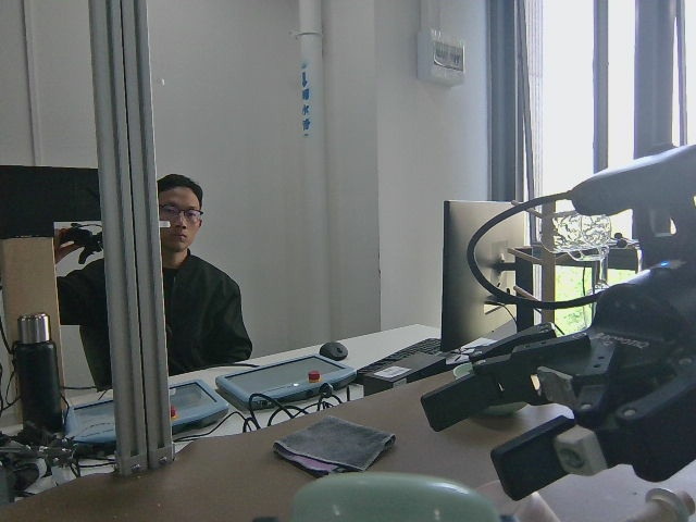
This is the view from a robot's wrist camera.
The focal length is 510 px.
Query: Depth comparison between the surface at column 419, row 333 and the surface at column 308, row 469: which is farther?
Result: surface at column 419, row 333
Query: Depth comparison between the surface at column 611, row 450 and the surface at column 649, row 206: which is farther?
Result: surface at column 649, row 206
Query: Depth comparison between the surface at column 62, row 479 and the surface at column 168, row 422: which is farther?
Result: surface at column 62, row 479
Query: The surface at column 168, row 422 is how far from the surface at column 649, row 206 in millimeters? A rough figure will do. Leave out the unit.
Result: 601
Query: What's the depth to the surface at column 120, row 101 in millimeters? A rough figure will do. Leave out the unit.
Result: 606
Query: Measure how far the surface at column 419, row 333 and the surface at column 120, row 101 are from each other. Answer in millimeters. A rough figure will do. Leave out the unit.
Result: 1383
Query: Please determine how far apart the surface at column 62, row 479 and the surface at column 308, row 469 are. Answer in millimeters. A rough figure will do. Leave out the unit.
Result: 478
